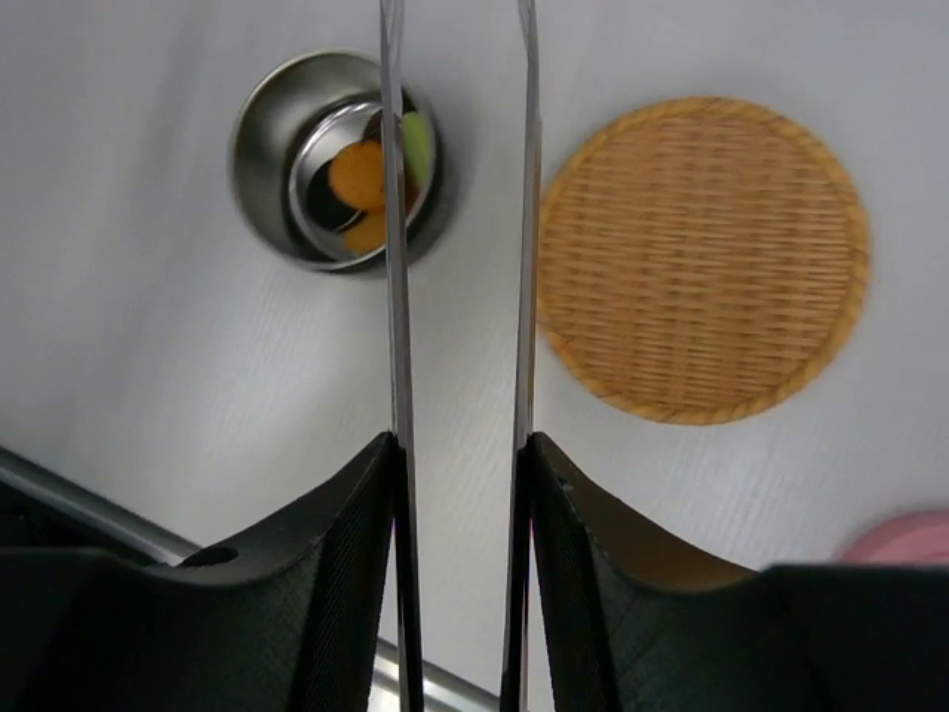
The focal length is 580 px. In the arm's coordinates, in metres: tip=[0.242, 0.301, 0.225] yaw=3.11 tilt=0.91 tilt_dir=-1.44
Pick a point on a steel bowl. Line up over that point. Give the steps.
Steel bowl: pixel (318, 104)
Going straight down, the gripper lands at: (531, 403)
Error right in the image ~ -0.128 m
Error up in the image ~ 0.180 m
Image right, in the arm's axes = (cos(yaw), sin(yaw)) = (cos(3.11), sin(3.11)) = (-1.000, 0.032)
Image up, in the arm's axes = (-sin(yaw), cos(yaw)) = (-0.032, -1.000)
Move = error right * image right + error up * image up = -0.128 * (-1.000, 0.032) + 0.180 * (-0.032, -1.000) = (0.122, -0.184) m
Goal = tip + move = (0.242, 0.301) + (0.122, -0.184) = (0.364, 0.117) m
Length of the move = sqrt(0.122**2 + (-0.184)**2) = 0.221 m
Lined up already (within 0.02 m)? 0.221 >= 0.02, so no
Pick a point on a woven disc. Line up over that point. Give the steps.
Woven disc: pixel (703, 273)
Going straight down, the gripper lands at: (531, 403)
Error right in the image ~ 0.098 m
Error up in the image ~ 0.075 m
Image right, in the arm's axes = (cos(yaw), sin(yaw)) = (cos(3.11), sin(3.11)) = (-1.000, 0.032)
Image up, in the arm's axes = (-sin(yaw), cos(yaw)) = (-0.032, -1.000)
Move = error right * image right + error up * image up = 0.098 * (-1.000, 0.032) + 0.075 * (-0.032, -1.000) = (-0.100, -0.072) m
Goal = tip + move = (0.242, 0.301) + (-0.100, -0.072) = (0.142, 0.229) m
Length of the move = sqrt((-0.100)**2 + (-0.072)**2) = 0.123 m
Lined up already (within 0.02 m)? 0.123 >= 0.02, so no
